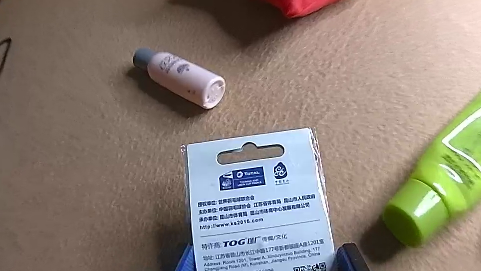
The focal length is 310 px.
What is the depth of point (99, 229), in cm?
16.3
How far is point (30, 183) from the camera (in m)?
0.180
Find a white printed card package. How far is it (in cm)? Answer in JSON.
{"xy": [263, 248], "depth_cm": 11.2}
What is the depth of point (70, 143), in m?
0.187
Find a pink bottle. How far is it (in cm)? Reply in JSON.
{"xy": [178, 78], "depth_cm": 17.2}
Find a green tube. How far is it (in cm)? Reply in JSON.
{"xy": [458, 168], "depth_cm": 13.6}
